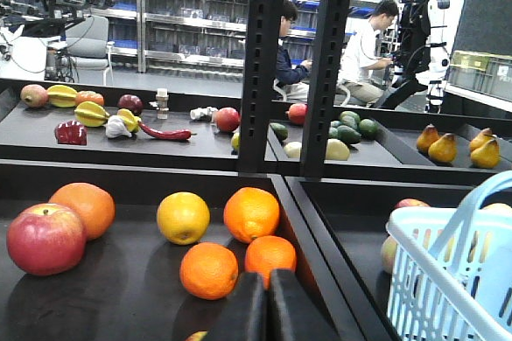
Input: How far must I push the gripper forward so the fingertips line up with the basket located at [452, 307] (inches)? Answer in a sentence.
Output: The gripper's remaining advance to be level with the basket located at [452, 307] is 9.2 in.
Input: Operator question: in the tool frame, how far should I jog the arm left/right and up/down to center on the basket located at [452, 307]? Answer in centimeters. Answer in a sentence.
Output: To line the gripper up with the basket located at [452, 307] in its own frame, it should move 17.8 cm to the right and 17.8 cm down.
